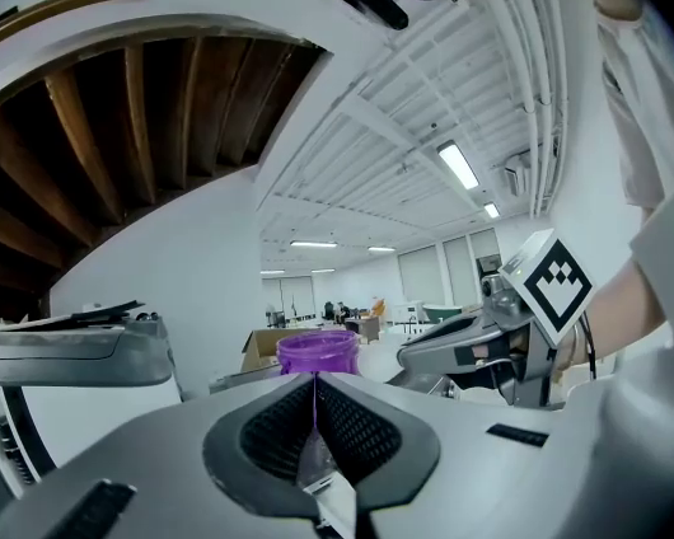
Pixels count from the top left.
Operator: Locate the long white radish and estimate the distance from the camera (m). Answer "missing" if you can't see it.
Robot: missing
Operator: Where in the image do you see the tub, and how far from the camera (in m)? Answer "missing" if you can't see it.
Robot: (318,351), 0.3 m
